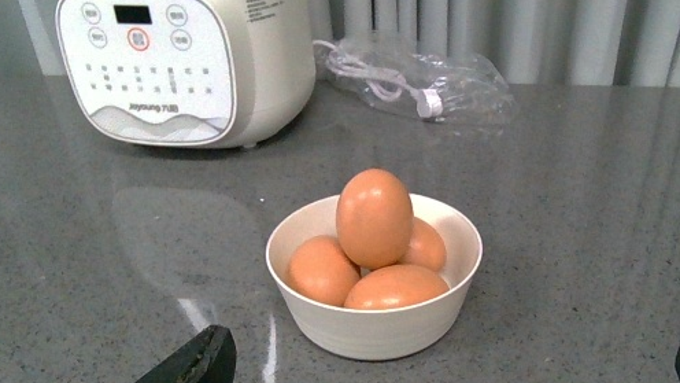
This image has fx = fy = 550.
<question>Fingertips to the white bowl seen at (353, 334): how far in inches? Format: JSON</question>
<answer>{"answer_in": 6.9}</answer>
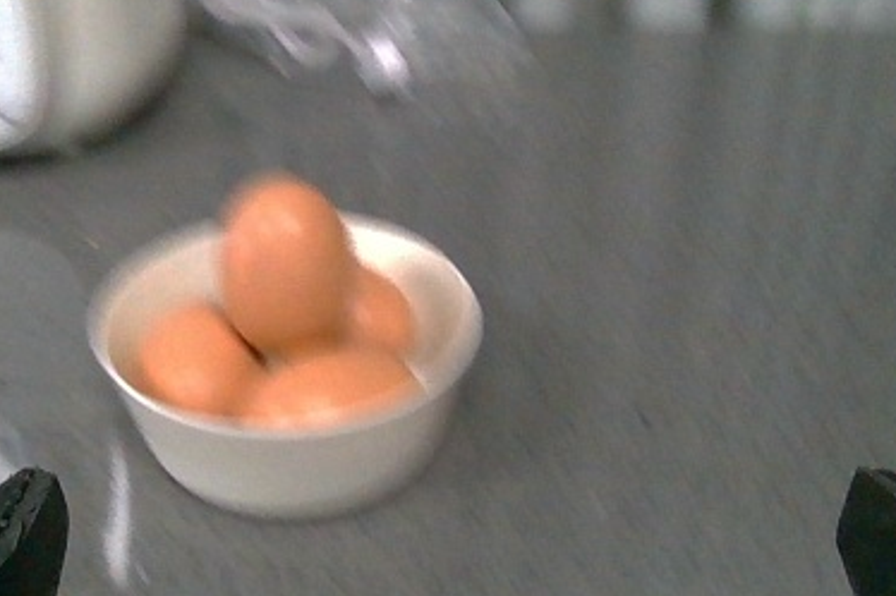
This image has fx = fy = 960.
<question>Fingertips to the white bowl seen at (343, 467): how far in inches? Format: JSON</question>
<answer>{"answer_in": 5.7}</answer>
